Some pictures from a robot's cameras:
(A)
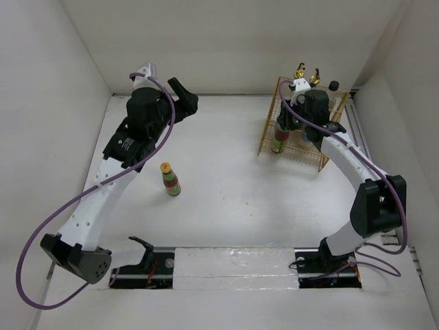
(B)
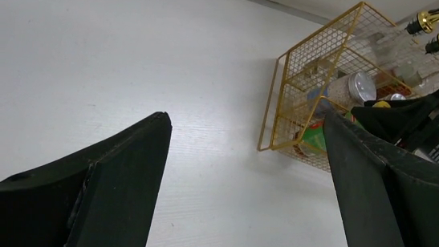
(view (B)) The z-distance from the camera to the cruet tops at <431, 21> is 44.9 cm.
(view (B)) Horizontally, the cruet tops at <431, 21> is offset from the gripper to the right.
